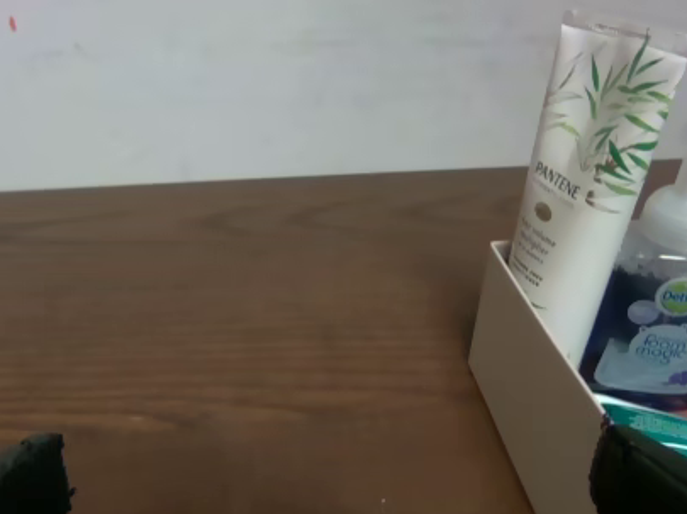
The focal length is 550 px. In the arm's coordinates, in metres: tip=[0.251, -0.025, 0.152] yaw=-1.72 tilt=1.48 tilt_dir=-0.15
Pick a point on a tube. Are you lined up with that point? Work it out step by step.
Tube: at (601, 158)
Where the gripper would land, going straight down: below the image
Offset right in the image: about 0.118 m
Offset up in the image: about 0.155 m
Image right, in the arm's axes = (cos(yaw), sin(yaw)) = (cos(-1.72), sin(-1.72)) = (-0.149, -0.989)
Image up, in the arm's axes = (-sin(yaw), cos(yaw)) = (0.989, -0.149)
Move = offset right * image right + offset up * image up = 0.118 * (-0.149, -0.989) + 0.155 * (0.989, -0.149) = (0.136, -0.140) m
New position = tip + move = (0.251, -0.025) + (0.136, -0.140) = (0.387, -0.165) m
Length of the move = sqrt(0.136^2 + (-0.140)^2) = 0.195 m
Lined up (within 0.02 m)? 0.195 >= 0.02, so no
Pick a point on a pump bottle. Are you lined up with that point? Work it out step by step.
Pump bottle: at (682, 287)
Where the gripper would land, going straight down: below the image
Offset right in the image: about 0.187 m
Offset up in the image: about 0.167 m
Image right, in the arm's axes = (cos(yaw), sin(yaw)) = (cos(-1.72), sin(-1.72)) = (-0.149, -0.989)
Image up, in the arm's axes = (-sin(yaw), cos(yaw)) = (0.989, -0.149)
Move = offset right * image right + offset up * image up = 0.187 * (-0.149, -0.989) + 0.167 * (0.989, -0.149) = (0.137, -0.210) m
New position = tip + move = (0.251, -0.025) + (0.137, -0.210) = (0.388, -0.235) m
Length of the move = sqrt(0.137^2 + (-0.210)^2) = 0.251 m
Lined up (within 0.02 m)? 0.251 >= 0.02, so no
